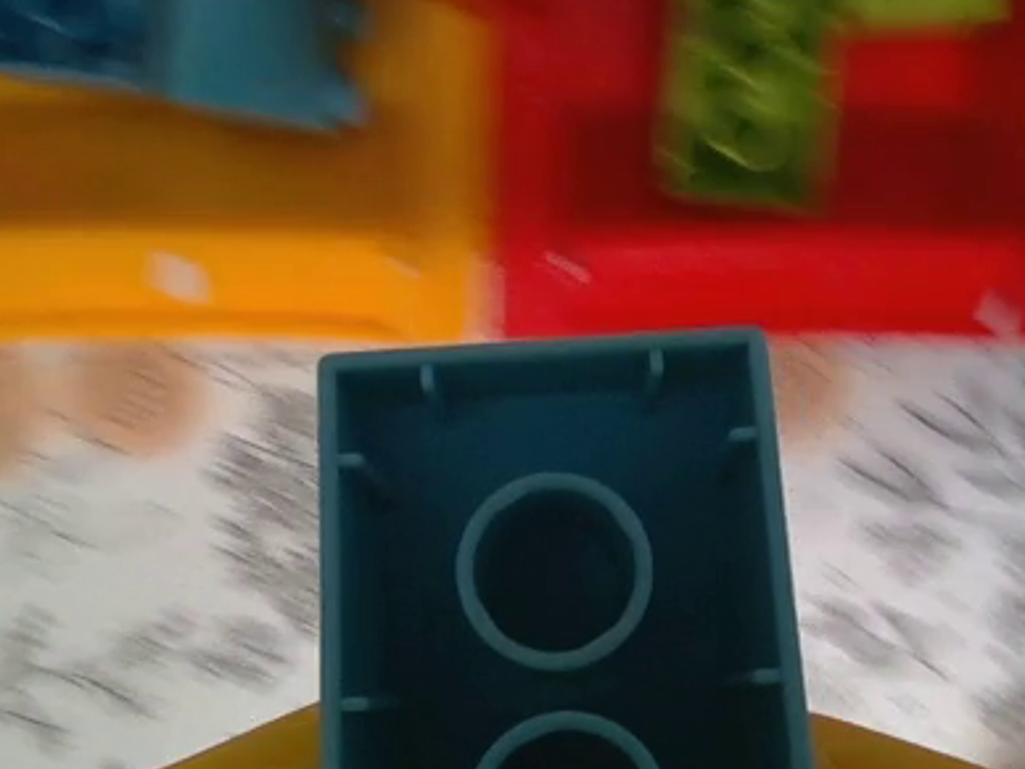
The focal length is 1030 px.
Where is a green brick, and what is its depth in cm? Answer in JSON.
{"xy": [748, 91], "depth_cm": 20.9}
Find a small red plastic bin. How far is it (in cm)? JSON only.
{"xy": [1013, 151], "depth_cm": 21.5}
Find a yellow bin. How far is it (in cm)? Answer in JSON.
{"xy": [67, 186], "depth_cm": 22.0}
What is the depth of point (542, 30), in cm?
15.3
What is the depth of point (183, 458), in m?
0.23
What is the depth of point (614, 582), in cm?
8.1
